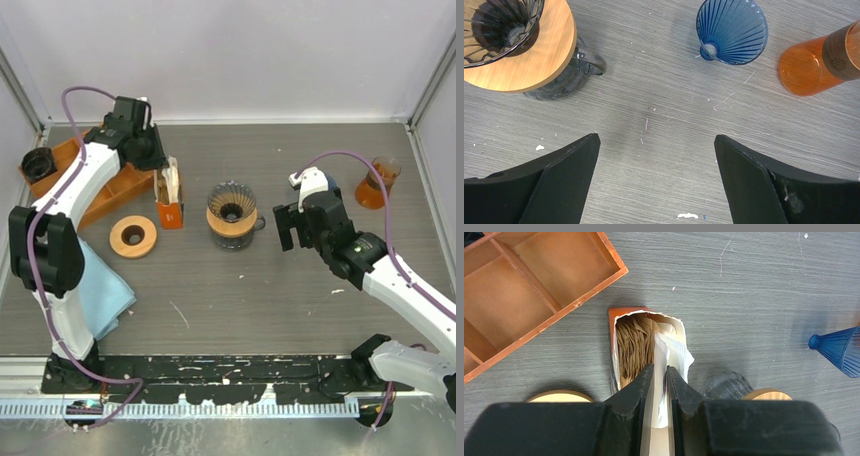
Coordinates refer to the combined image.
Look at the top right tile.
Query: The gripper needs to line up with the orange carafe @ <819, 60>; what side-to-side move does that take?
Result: right 22.3 centimetres
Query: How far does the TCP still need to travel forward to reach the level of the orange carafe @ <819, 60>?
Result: approx. 15.0 centimetres
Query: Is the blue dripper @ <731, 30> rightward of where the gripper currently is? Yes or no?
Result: yes
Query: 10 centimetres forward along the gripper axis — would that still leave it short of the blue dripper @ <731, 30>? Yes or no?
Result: yes
